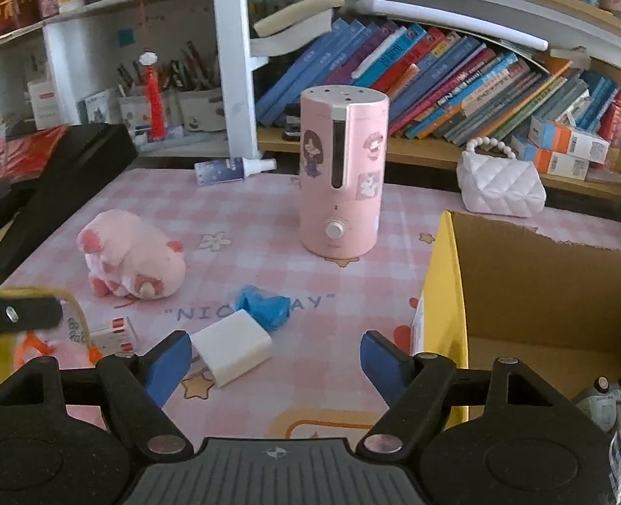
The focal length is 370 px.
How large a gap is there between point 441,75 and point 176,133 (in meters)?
0.478

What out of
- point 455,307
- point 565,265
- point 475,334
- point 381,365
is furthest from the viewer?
point 475,334

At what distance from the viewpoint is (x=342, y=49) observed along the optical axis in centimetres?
49.7

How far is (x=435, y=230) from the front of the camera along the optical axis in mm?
424

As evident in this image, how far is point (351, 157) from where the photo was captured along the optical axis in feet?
1.008

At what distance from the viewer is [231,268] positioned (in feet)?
1.188

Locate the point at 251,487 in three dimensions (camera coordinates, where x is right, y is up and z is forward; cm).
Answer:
(-0.8, -3.4, 4.5)

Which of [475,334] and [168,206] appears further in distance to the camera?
[168,206]

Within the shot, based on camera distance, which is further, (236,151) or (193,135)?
(193,135)

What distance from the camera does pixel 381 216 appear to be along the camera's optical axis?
447mm

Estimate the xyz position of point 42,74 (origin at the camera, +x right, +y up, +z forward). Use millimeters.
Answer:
(-746, 513, 750)

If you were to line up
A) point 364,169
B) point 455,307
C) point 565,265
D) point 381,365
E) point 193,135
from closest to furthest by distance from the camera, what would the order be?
1. point 381,365
2. point 455,307
3. point 565,265
4. point 364,169
5. point 193,135

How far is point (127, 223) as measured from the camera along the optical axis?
0.988ft

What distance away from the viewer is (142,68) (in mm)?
457

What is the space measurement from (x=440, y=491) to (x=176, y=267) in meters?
0.299

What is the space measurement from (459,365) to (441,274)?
8.5 cm

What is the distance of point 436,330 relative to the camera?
196mm

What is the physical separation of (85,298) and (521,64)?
0.671 m

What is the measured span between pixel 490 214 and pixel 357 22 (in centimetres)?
33.6

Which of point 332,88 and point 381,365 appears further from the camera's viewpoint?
point 332,88

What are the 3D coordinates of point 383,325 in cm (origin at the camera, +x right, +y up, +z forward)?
(6.2, -6.2, 30.6)

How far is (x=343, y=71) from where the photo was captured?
0.515 meters

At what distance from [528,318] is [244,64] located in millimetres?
447
